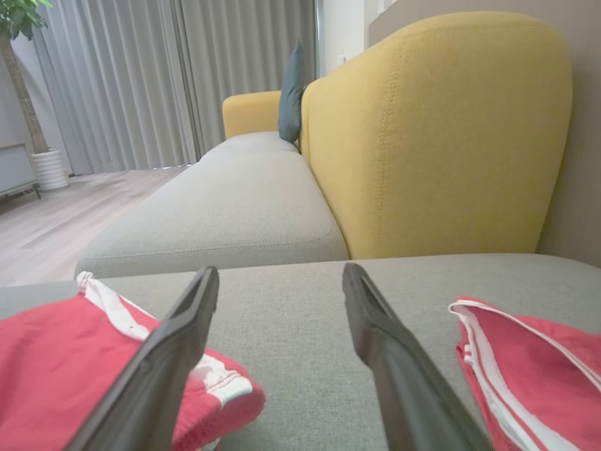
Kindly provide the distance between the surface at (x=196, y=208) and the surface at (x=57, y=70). 3.83 m
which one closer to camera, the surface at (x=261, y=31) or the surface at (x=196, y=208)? The surface at (x=196, y=208)
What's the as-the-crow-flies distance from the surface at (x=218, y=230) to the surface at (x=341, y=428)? 0.48 m
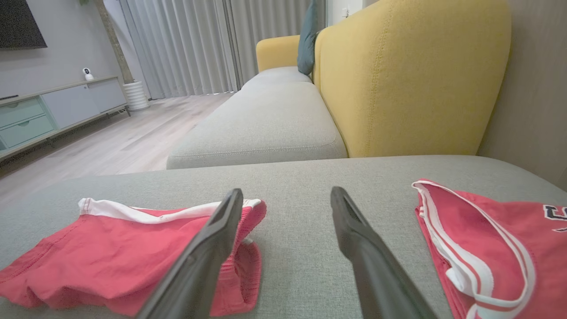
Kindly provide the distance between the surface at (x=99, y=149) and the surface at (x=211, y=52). 2.34 m
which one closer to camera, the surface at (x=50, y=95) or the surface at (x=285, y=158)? The surface at (x=285, y=158)
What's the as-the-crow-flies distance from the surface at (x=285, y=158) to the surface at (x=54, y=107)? 2.44 m
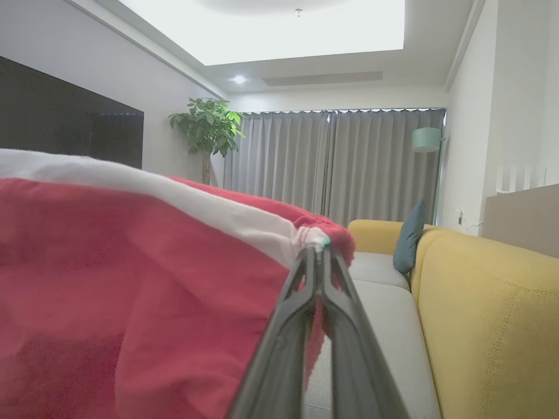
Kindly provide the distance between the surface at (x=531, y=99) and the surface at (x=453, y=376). 1.69 m
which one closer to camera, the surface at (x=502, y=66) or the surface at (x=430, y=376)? The surface at (x=430, y=376)
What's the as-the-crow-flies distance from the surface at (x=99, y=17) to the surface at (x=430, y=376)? 3.36 m
